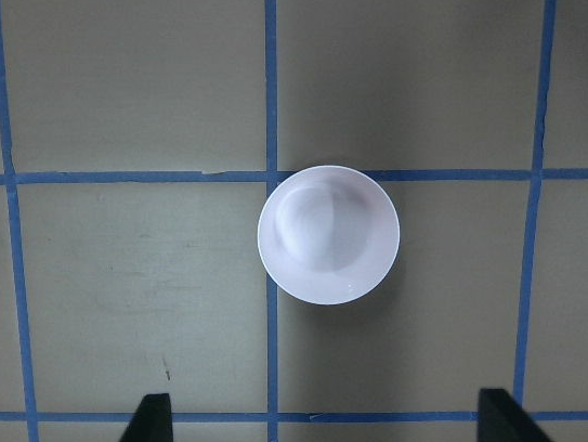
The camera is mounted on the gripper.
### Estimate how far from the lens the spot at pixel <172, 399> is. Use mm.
491 millimetres.

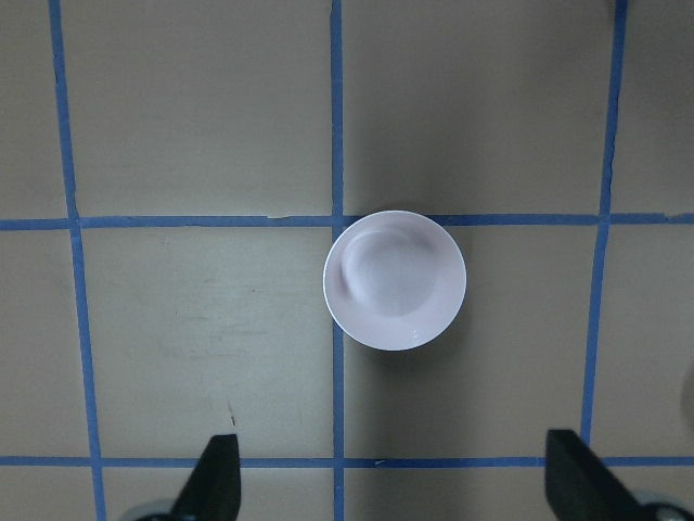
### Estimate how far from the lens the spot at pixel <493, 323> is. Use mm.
470 millimetres.

